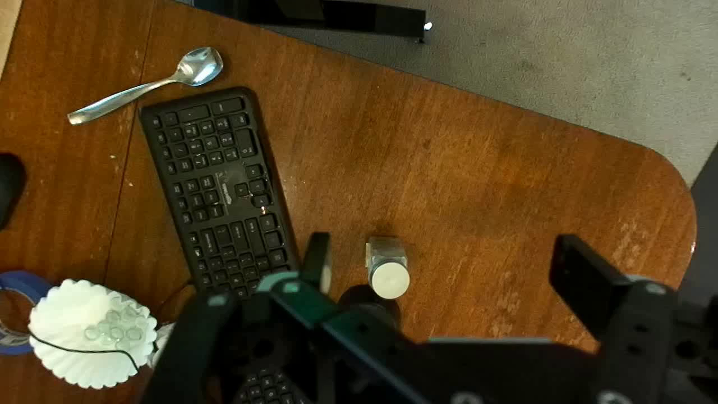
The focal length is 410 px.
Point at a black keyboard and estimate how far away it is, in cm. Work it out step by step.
Position in the image: (224, 179)
Endpoints: (170, 209), (277, 179)
Apparent size = √((277 − 170)² + (209 − 179)²) = 111 px
True size ≈ 13.7 cm
Distance = focal length × true size / apparent size = 410 × 13.7 / 111 = 50.6 cm
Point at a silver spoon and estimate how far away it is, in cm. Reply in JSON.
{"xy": [199, 67], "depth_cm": 48.4}
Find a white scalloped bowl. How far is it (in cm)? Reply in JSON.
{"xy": [73, 305], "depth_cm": 50.3}
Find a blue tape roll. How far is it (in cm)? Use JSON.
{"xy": [25, 284], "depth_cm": 52.3}
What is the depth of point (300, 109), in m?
0.514
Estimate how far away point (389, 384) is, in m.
0.075
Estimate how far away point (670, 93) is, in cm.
129.5
